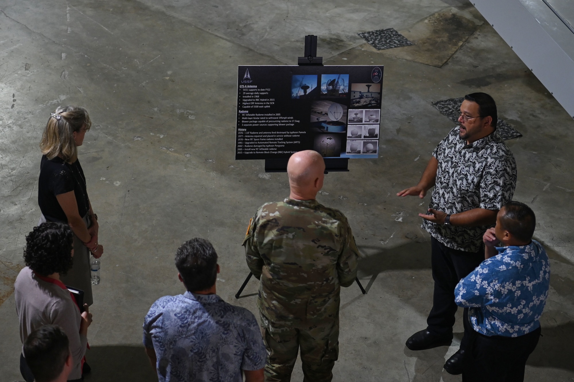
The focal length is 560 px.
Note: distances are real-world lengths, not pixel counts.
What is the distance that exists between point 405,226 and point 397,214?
6.9 inches

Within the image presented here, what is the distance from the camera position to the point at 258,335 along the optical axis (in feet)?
7.82

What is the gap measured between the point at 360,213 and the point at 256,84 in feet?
5.95

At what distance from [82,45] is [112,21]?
2.89 ft

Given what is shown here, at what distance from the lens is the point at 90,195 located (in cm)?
526

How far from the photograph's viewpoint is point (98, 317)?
4086 mm

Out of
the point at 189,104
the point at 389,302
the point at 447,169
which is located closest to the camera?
the point at 447,169

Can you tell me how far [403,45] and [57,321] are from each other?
6.85 meters

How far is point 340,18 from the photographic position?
8922mm

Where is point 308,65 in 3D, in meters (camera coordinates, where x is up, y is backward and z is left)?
(0.91, -4.07, -0.16)

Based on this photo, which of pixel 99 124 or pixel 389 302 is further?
pixel 99 124

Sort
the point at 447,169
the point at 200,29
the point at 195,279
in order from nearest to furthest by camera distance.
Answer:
the point at 195,279 < the point at 447,169 < the point at 200,29

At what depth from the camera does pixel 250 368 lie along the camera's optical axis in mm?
2420

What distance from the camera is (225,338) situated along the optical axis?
230cm

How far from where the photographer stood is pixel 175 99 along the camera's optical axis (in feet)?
22.1

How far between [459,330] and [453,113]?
3.39 meters

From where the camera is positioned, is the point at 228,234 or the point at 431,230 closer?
the point at 431,230

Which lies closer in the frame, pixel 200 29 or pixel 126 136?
pixel 126 136

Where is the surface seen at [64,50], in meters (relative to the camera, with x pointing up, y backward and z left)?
(1.87, -7.52, 2.96)

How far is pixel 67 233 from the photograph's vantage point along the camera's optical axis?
2.65 metres

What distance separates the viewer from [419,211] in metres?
5.36

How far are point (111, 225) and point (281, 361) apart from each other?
2359mm

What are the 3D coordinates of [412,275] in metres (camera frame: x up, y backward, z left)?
(-0.69, -4.63, -1.03)
